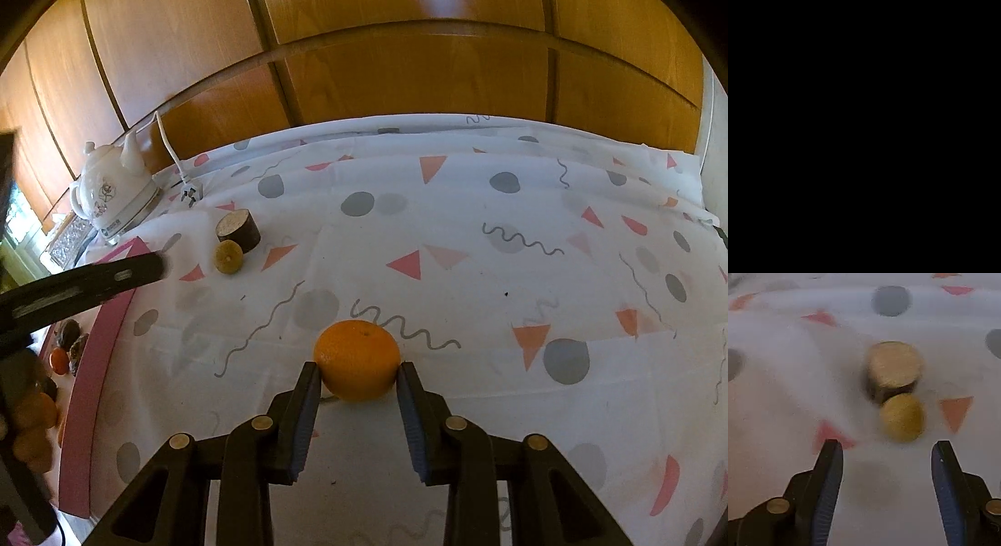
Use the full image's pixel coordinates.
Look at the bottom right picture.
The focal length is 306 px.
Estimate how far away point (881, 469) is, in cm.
15.9
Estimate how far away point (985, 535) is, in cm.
6.8
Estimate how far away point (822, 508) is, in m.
0.081
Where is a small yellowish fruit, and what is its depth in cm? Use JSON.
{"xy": [901, 417], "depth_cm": 15.7}
